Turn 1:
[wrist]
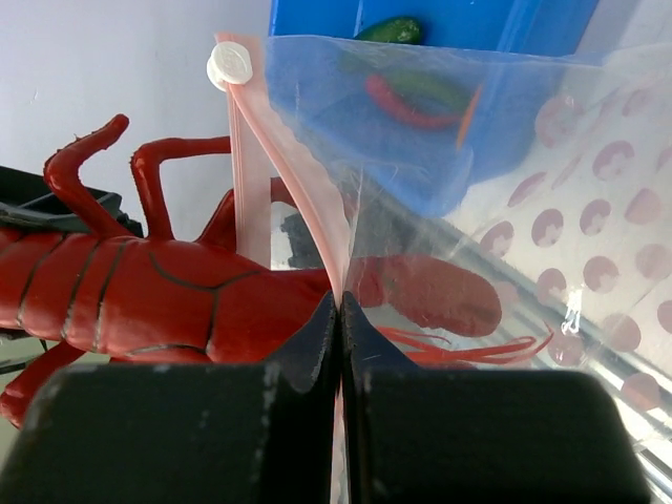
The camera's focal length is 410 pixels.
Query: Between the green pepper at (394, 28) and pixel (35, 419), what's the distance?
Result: 50.3 centimetres
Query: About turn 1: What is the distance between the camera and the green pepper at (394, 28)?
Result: 45.5 centimetres
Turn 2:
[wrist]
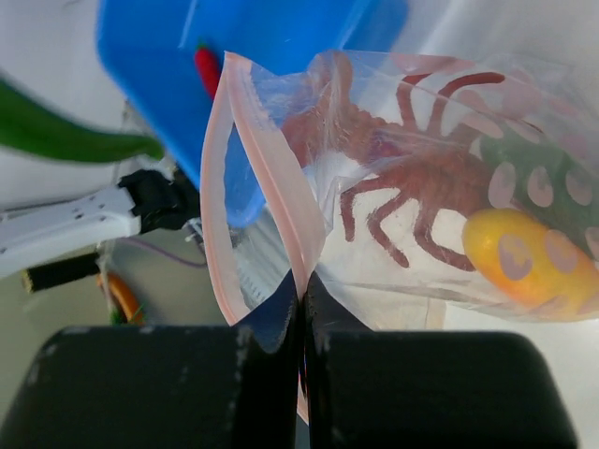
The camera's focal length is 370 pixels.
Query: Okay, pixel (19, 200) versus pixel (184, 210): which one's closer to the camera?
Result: pixel (184, 210)
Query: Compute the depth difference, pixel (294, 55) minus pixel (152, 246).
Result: -33.4 centimetres
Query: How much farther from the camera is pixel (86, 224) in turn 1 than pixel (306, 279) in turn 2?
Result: 6.6 centimetres
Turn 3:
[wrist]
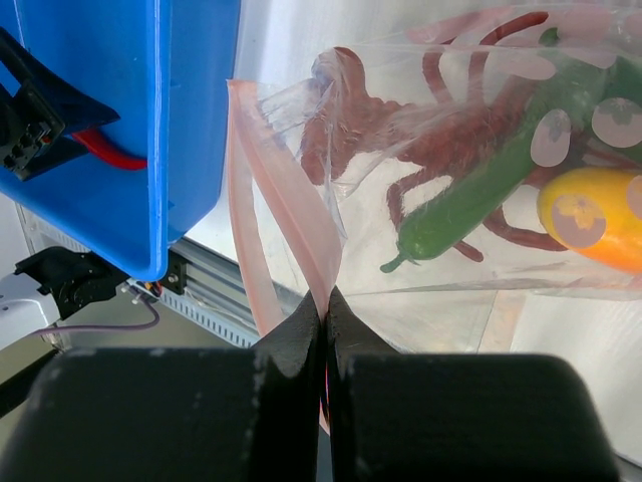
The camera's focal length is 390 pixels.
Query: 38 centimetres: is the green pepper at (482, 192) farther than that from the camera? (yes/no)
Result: no
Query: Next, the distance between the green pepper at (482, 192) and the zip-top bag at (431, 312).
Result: 15.7 centimetres
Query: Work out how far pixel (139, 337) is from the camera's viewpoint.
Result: 72.6 centimetres
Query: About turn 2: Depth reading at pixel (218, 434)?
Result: 2.8 centimetres
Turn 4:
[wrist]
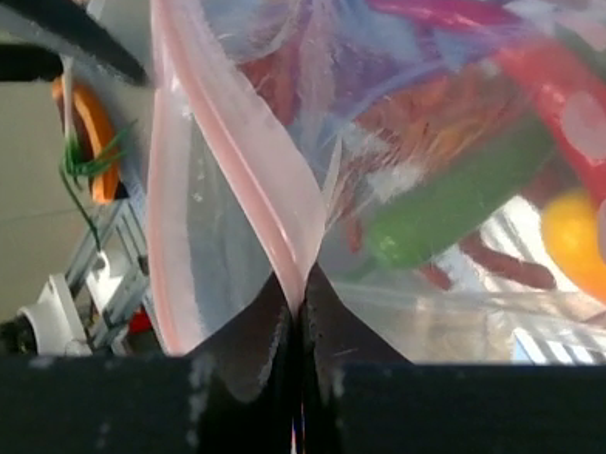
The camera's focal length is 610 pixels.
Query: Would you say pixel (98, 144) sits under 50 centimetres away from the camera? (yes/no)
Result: no
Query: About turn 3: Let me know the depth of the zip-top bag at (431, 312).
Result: 39.8 centimetres
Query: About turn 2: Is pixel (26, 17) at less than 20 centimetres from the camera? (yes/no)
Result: no
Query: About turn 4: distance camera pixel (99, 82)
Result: 88.8 centimetres
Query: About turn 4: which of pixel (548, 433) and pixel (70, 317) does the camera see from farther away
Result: pixel (70, 317)
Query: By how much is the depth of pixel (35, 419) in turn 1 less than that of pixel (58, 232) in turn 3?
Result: 66.7 centimetres
